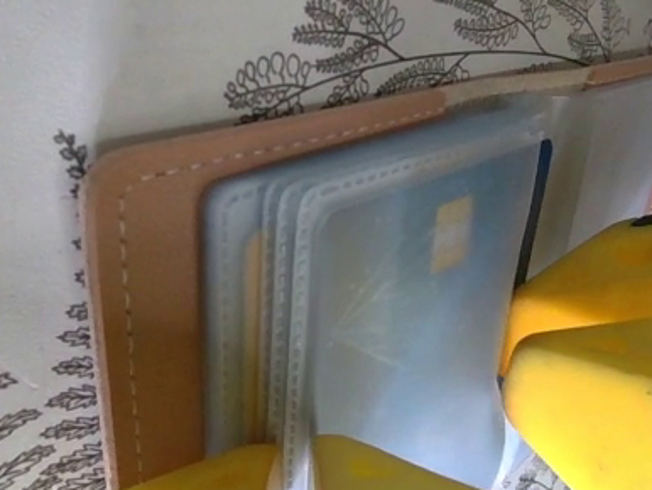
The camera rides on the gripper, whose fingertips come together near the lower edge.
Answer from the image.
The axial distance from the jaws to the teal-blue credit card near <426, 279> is 0.017 m.
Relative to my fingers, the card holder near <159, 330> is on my left.
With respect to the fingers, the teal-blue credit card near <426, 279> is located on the right.
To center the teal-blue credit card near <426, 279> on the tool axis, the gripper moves 0.020 m to the right and 0.022 m up.
